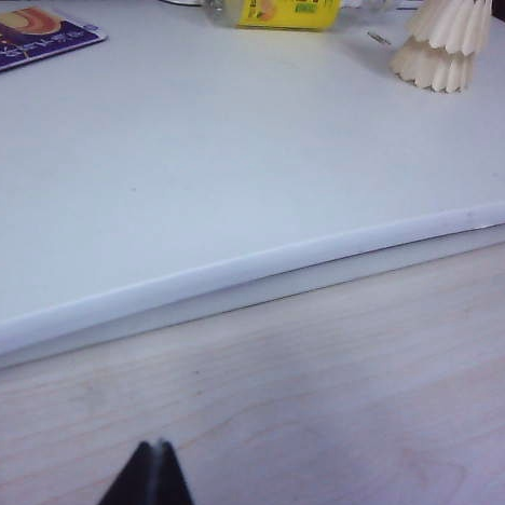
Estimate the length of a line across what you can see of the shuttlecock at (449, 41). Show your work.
Real span: about 5.2 cm
Edge pixels: (408, 24), (476, 52)
Span in pixels = sqrt((476 - 408)^2 + (52 - 24)^2) = 74 px
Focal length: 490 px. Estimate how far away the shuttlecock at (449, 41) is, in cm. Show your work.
Depth = focal length * real span / span in pixels = 490 * 5.2 / 74 = 34.4 cm
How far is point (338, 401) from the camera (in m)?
0.237
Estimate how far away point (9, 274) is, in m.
0.190
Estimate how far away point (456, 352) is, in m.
0.269
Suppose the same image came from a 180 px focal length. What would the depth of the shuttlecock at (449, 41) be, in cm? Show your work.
Depth = focal length * real span / span in pixels = 180 * 5.2 / 74 = 12.6 cm
